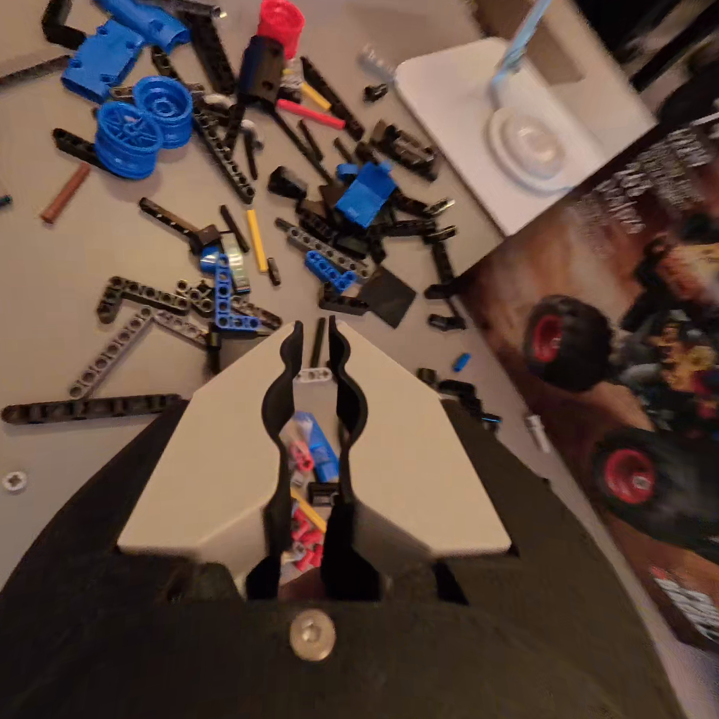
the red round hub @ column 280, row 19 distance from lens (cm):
27.3
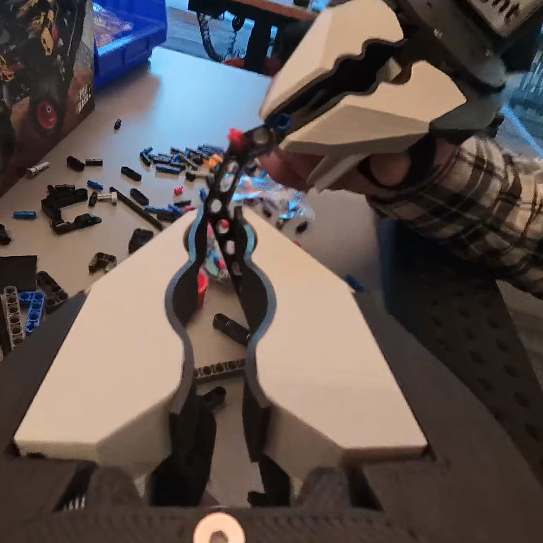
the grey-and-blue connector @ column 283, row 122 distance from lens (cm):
13.4
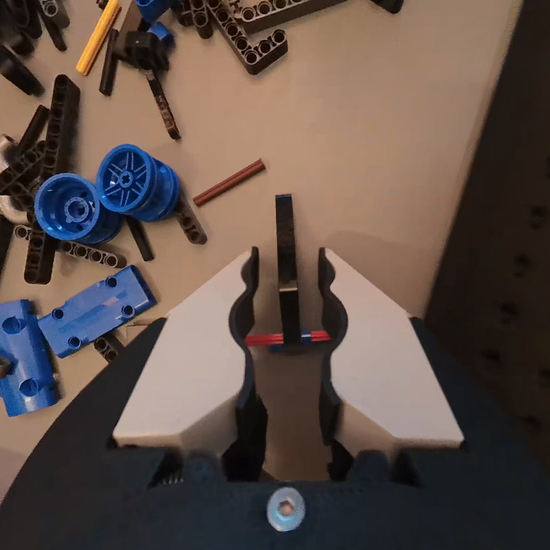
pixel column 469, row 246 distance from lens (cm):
14.1
